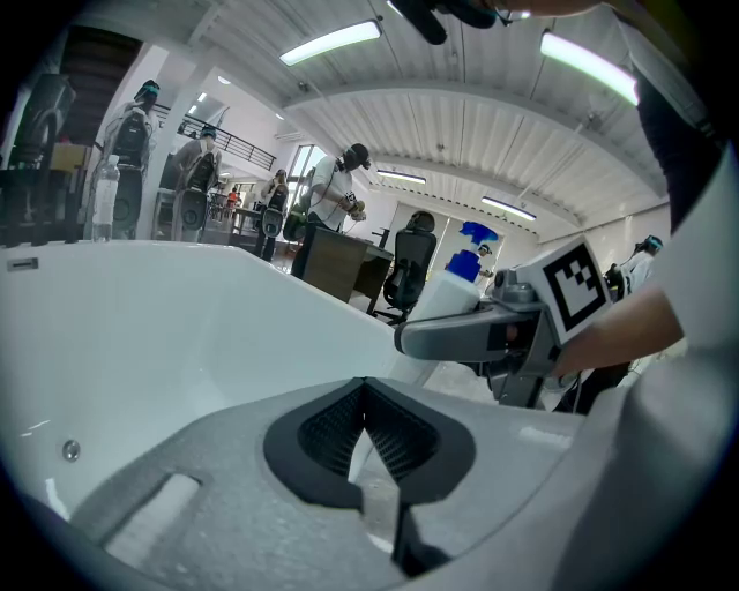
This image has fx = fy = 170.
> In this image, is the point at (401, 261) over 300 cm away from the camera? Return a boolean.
false
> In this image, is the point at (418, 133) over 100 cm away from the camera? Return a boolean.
true
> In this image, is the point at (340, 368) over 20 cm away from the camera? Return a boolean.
true
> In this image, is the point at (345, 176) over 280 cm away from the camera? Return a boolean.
false
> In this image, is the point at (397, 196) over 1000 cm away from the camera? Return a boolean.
false
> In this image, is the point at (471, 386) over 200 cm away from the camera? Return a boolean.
false
